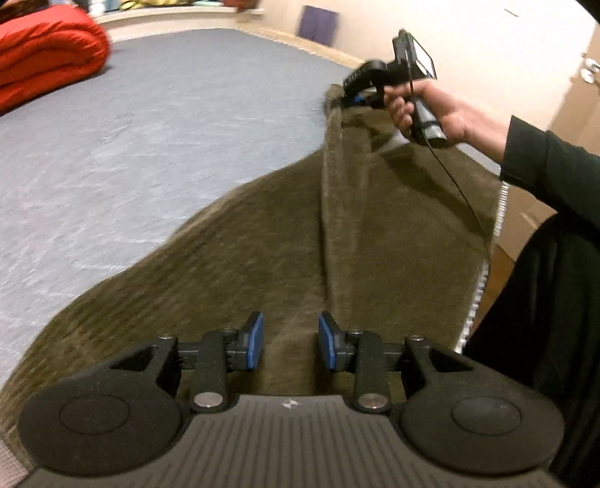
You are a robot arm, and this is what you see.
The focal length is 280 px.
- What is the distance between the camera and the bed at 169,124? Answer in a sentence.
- In camera coordinates, the bed at 169,124 has a depth of 38.1 cm.
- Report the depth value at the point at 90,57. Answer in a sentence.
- In this image, the depth of the point at 90,57 is roughly 43.7 cm.
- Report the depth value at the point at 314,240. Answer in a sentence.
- In camera coordinates, the point at 314,240 has a depth of 25.0 cm.
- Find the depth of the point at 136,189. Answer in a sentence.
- From the viewpoint of this photo, the point at 136,189 is 28.1 cm away.
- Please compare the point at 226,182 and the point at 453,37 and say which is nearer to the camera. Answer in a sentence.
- Out of the point at 226,182 and the point at 453,37, closest to the camera is the point at 226,182.
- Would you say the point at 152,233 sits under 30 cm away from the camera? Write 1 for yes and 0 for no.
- 1
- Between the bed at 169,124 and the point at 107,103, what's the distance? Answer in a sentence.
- distance from the bed at 169,124 to the point at 107,103 is roughly 19.0 cm
